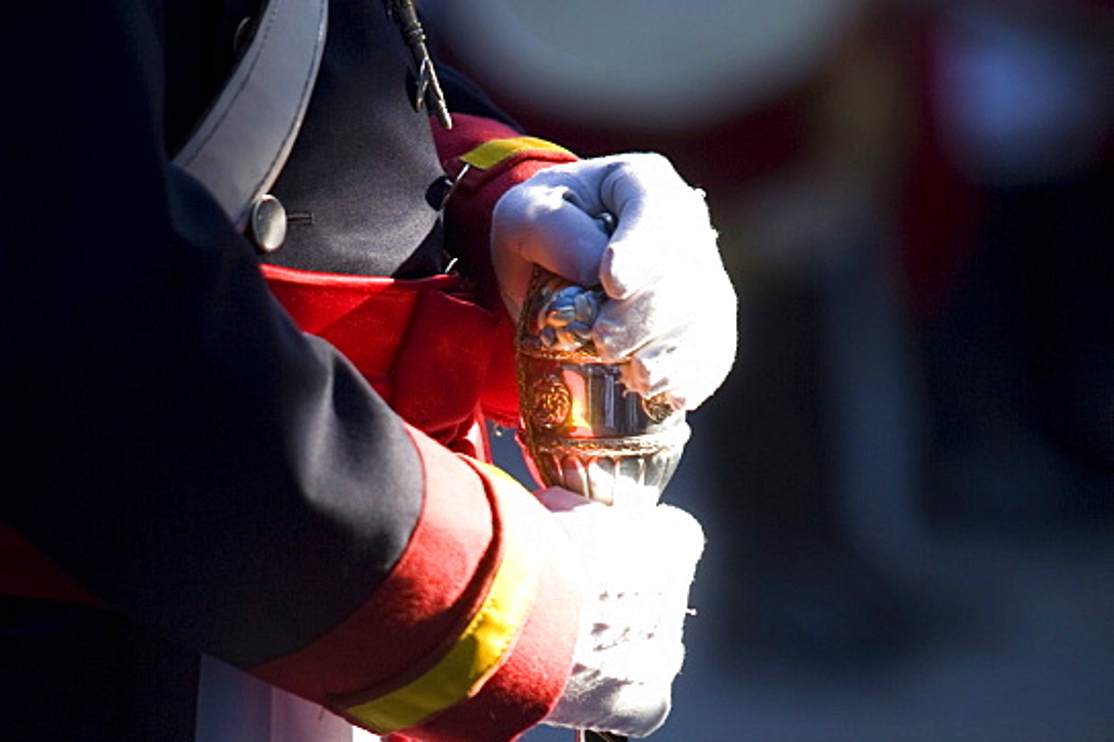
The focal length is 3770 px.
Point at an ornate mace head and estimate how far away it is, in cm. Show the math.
Pixel: (587, 404)
Opposite edges: (530, 287), (639, 501)
Size in pixels = sqrt((639 - 530)^2 + (501 - 287)^2) = 240 px
Real size: about 9.8 cm
Depth = focal length * real size / size in pixels = 3770 * 9.8 / 240 = 153.9 cm
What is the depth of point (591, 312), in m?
1.50
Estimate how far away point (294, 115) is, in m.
1.42
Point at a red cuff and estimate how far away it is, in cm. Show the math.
Pixel: (454, 620)
Opposite edges: (376, 730), (536, 505)
Size in pixels = sqrt((536 - 376)^2 + (730 - 505)^2) = 276 px
Real size: about 10.2 cm
Depth = focal length * real size / size in pixels = 3770 * 10.2 / 276 = 139.3 cm
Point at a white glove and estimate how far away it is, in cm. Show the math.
Pixel: (630, 267)
Opposite edges: (536, 173), (727, 372)
Size in pixels = sqrt((727 - 536)^2 + (372 - 173)^2) = 276 px
Real size: about 11.2 cm
Depth = focal length * real size / size in pixels = 3770 * 11.2 / 276 = 153.0 cm
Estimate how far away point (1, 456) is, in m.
1.31
